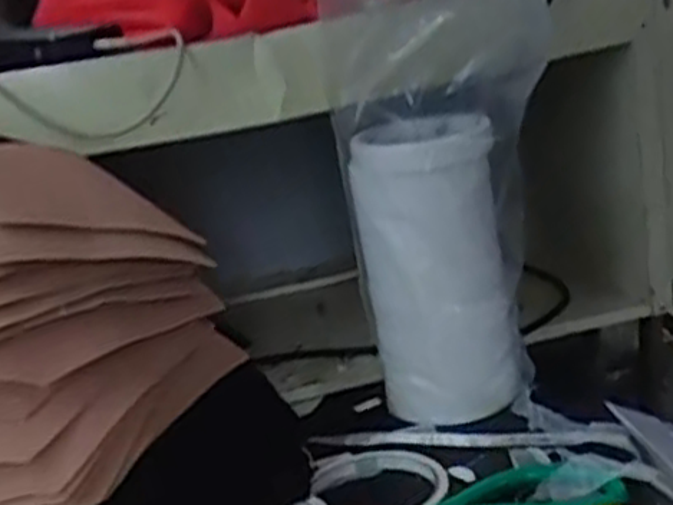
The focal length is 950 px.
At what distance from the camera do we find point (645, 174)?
0.723 metres

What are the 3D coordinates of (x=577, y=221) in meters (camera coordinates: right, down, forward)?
(0.183, -0.023, 0.722)

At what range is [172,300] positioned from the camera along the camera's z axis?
512 millimetres

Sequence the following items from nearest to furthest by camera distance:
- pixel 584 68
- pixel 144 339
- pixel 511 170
pixel 144 339, pixel 511 170, pixel 584 68

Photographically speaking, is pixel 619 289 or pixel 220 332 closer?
pixel 220 332

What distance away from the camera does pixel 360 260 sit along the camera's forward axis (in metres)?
0.635

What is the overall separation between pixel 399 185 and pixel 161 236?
0.142 metres

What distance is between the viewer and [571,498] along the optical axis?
1.663 ft

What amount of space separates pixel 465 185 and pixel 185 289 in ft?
0.603

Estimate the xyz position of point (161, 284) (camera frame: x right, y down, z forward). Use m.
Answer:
(-0.093, 0.017, 0.507)

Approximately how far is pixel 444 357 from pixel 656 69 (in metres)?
0.274

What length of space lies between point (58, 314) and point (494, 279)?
0.283 meters

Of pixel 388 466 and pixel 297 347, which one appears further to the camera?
pixel 297 347

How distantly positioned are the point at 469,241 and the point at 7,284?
0.282m

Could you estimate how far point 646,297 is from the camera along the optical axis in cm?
75.3

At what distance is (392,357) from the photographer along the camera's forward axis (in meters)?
0.637

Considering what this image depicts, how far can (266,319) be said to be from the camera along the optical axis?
81.5 centimetres

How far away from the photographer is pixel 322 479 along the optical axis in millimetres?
579

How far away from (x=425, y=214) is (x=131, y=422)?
210 mm

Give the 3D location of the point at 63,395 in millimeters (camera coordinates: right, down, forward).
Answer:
(-128, 67, 447)

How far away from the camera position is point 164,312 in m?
0.506

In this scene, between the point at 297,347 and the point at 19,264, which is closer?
the point at 19,264

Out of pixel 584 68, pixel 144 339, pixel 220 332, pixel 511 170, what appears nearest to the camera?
pixel 144 339
